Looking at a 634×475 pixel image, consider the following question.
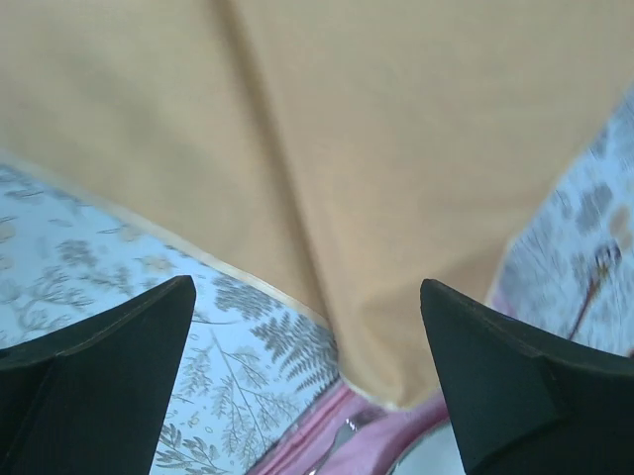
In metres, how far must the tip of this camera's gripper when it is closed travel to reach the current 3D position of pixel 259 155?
0.14

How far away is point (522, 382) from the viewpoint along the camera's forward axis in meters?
0.08

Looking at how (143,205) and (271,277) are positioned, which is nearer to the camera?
(143,205)

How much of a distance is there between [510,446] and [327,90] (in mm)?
243

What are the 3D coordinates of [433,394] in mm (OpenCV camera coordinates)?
(130, 161, 405)

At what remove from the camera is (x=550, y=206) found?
1.327 feet

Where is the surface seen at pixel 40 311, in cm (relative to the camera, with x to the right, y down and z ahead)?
(-17.0, 4.4, 24.3)

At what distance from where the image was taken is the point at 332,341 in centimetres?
34.5

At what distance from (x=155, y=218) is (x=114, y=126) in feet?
0.20

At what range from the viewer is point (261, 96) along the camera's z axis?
0.26 metres

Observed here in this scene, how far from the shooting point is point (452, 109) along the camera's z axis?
31.7cm

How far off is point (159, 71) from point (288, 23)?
88 millimetres

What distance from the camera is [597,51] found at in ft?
1.18

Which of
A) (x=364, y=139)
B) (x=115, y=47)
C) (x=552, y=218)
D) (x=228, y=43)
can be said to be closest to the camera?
(x=115, y=47)

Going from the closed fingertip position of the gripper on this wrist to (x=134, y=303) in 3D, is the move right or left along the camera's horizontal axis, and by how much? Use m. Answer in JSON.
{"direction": "left", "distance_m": 0.050}

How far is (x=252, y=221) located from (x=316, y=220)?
51mm

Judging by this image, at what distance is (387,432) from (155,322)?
14.31 inches

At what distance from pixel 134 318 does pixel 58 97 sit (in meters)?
0.18

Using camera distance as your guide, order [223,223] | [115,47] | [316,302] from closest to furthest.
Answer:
[115,47]
[223,223]
[316,302]

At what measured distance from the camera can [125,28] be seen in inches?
8.50

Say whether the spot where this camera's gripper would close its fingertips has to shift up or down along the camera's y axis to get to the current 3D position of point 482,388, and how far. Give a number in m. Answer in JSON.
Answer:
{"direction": "down", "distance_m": 0.019}

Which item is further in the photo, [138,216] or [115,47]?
[138,216]

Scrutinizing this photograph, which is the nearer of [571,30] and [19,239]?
[19,239]

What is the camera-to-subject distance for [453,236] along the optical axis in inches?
14.22

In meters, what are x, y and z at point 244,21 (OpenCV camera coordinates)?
(-0.040, -0.136, 0.238)

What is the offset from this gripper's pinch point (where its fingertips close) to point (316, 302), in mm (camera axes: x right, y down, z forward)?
(7, 33, 175)

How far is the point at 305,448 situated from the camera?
1.178 ft
